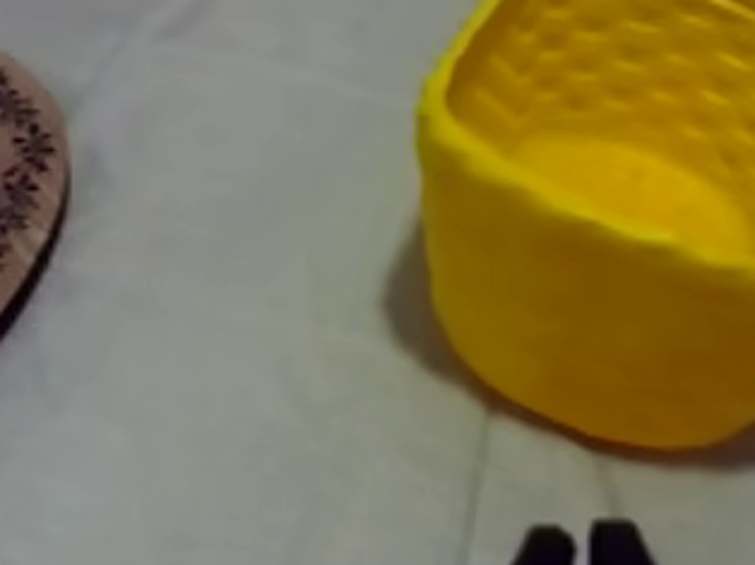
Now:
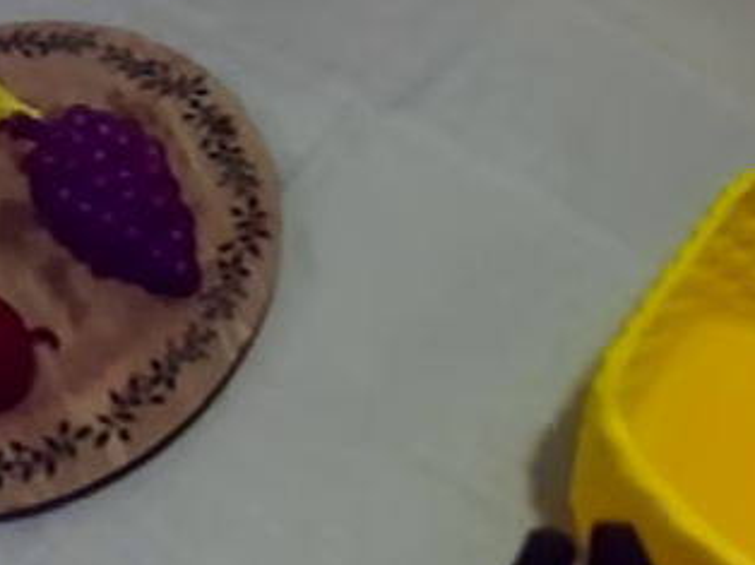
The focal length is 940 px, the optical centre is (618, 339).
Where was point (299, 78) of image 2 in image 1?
[66, 32]
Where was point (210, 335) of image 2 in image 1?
[4, 248]
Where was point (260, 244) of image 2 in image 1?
[46, 159]
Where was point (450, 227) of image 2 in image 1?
[245, 115]
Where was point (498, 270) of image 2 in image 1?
[304, 140]
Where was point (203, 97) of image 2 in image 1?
out of view
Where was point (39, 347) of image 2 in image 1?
out of view
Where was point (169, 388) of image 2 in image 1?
out of view
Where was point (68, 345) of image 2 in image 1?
out of view
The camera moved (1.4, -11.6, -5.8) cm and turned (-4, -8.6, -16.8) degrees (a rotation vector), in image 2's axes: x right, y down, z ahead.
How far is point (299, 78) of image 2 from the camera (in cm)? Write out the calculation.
Match in image 1: (66, 32)
Lens distortion: too large to triangulate
Estimated depth ≈ 50.1 cm
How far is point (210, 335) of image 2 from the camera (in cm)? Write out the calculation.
Match in image 1: (4, 248)
Lens distortion: too large to triangulate
Estimated depth ≈ 39.0 cm
